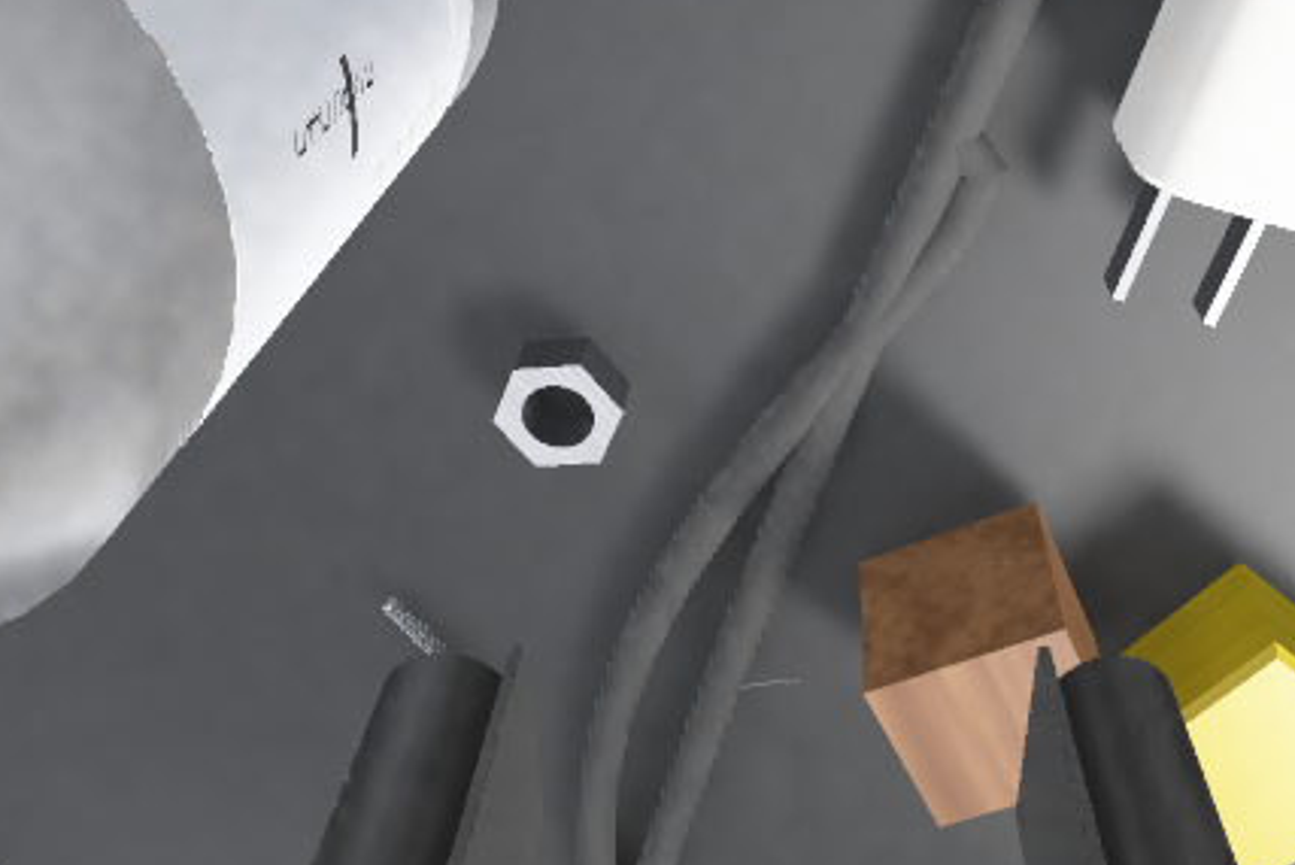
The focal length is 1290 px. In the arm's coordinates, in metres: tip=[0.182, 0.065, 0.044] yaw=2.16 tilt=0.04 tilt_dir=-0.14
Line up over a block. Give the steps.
Block: at (965, 654)
Going straight down, the gripper lands at: (799, 335)
Error right in the picture ~ 0.024 m
Error up in the picture ~ -0.034 m
Picture right, in the arm's axes = (cos(yaw), sin(yaw)) = (cos(2.16), sin(2.16)) = (-0.556, 0.831)
Picture up, in the arm's axes = (-sin(yaw), cos(yaw)) = (-0.831, -0.556)
Move = error right * picture right + error up * picture up = 0.024 * (-0.556, 0.831) + (-0.034) * (-0.831, -0.556) = (0.015, 0.039) m
Goal = tip + move = (0.182, 0.065) + (0.015, 0.039) = (0.197, 0.104) m
Distance to move = sqrt(0.015**2 + 0.039**2) = 0.042 m
Lined up already (within 0.02 m)? 0.042 >= 0.02, so no
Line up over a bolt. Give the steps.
Bolt: at (413, 626)
Going straight down, the gripper lands at: (799, 335)
Error right in the picture ~ -0.061 m
Error up in the picture ~ -0.053 m
Picture right, in the arm's axes = (cos(yaw), sin(yaw)) = (cos(2.16), sin(2.16)) = (-0.556, 0.831)
Picture up, in the arm's axes = (-sin(yaw), cos(yaw)) = (-0.831, -0.556)
Move = error right * picture right + error up * picture up = -0.061 * (-0.556, 0.831) + (-0.053) * (-0.831, -0.556) = (0.078, -0.021) m
Goal = tip + move = (0.182, 0.065) + (0.078, -0.021) = (0.260, 0.044) m
Distance to move = sqrt(0.078**2 + (-0.021)**2) = 0.081 m
Lined up already (within 0.02 m)? 0.081 >= 0.02, so no
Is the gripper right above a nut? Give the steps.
Nut: at (550, 426)
Going straight down, the gripper lands at: (799, 335)
Error right in the picture ~ -0.036 m
Error up in the picture ~ -0.014 m
Picture right, in the arm's axes = (cos(yaw), sin(yaw)) = (cos(2.16), sin(2.16)) = (-0.556, 0.831)
Picture up, in the arm's axes = (-sin(yaw), cos(yaw)) = (-0.831, -0.556)
Move = error right * picture right + error up * picture up = -0.036 * (-0.556, 0.831) + (-0.014) * (-0.831, -0.556) = (0.032, -0.022) m
Goal = tip + move = (0.182, 0.065) + (0.032, -0.022) = (0.214, 0.043) m
Distance to move = sqrt(0.032**2 + (-0.022)**2) = 0.039 m
Lined up (within 0.02 m)? 0.039 >= 0.02, so no
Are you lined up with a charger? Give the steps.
Charger: at (1290, 44)
Going straight down, the gripper lands at: (799, 335)
Error right in the picture ~ 0.053 m
Error up in the picture ~ 0.050 m
Picture right, in the arm's axes = (cos(yaw), sin(yaw)) = (cos(2.16), sin(2.16)) = (-0.556, 0.831)
Picture up, in the arm's axes = (-sin(yaw), cos(yaw)) = (-0.831, -0.556)
Move = error right * picture right + error up * picture up = 0.053 * (-0.556, 0.831) + 0.050 * (-0.831, -0.556) = (-0.071, 0.016) m
Goal = tip + move = (0.182, 0.065) + (-0.071, 0.016) = (0.111, 0.081) m
Distance to move = sqrt((-0.071)**2 + 0.016**2) = 0.073 m
Lined up (within 0.02 m)? 0.073 >= 0.02, so no
